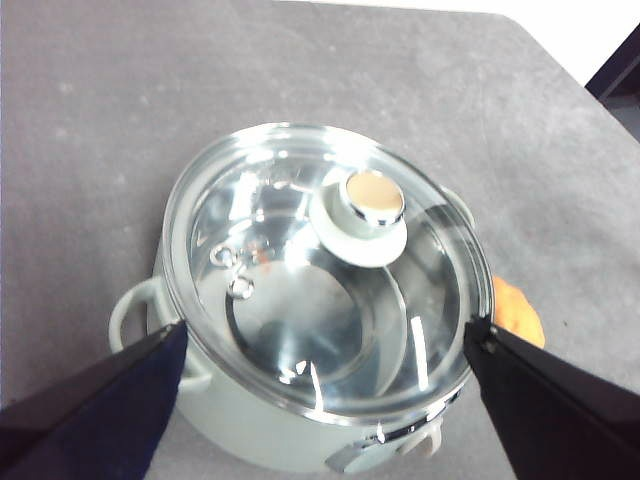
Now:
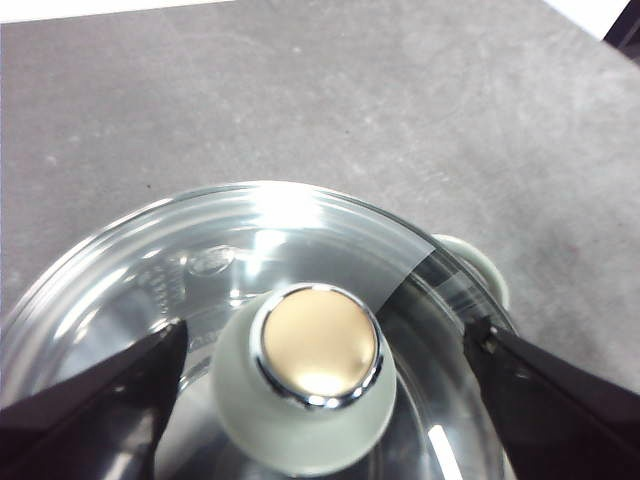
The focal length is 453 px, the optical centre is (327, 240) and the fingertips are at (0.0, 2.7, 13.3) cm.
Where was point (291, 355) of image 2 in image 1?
[361, 202]
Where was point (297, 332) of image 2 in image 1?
[364, 193]
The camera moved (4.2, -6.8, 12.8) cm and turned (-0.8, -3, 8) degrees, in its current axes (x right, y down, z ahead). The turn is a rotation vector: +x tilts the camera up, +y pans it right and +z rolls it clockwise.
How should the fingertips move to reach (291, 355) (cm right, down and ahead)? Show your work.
Same point in image 1: (361, 202)
Lens distortion: small
Without the rotation = (361, 202) rotated by (0.8, 3, -8) degrees = (379, 189)
Disparity in y = 189 − 355 = -166 px
Pixels from centre = 189 − 240 = -51 px
Depth = (focal length × move down − pixels from centre × move ahead) / disparity = (453 × (-6.8) − (-51) × 12.8) / (-166) = (-3080.4 − (-652.8)) / (-166) = -2427.6 / (-166) = 14.6 cm
Right of the camera = (x − centre x) × depth / focal length = (291 − 327) × 14.6 / 453 = -1.2 cm
Down from the camera = (y − centre y) × depth / focal length = (355 − 240) × 14.6 / 453 = 3.7 cm
From the fingertips = (right, down, depth) − fingertips = (-1.2, 3.7, 14.6) − (0.0, 2.7, 13.3) = (-1.2, 1.0, 1.3) cm
Is that point where the fingertips would close? maybe
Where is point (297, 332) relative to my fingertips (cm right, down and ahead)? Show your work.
Same point in image 1: (364, 193)
Lens distortion: small
Without the rotation = (364, 193) rotated by (0.8, 3, -8) degrees = (381, 180)
Disparity in y = 180 − 332 = -152 px
Pixels from centre = 180 − 240 = -60 px
Depth = (focal length × move down − pixels from centre × move ahead) / disparity = (453 × (-6.8) − (-60) × 12.8) / (-152) = (-3080.4 − (-768)) / (-152) = -2312.4 / (-152) = 15.2 cm
Right of the camera = (x − centre x) × depth / focal length = (297 − 327) × 15.2 / 453 = -1.0 cm
Down from the camera = (y − centre y) × depth / focal length = (332 − 240) × 15.2 / 453 = 3.1 cm
From the fingertips = (right, down, depth) − fingertips = (-1.0, 3.1, 15.2) − (0.0, 2.7, 13.3) = (-1.0, 0.4, 1.9) cm
Is that point where the fingertips would close? no
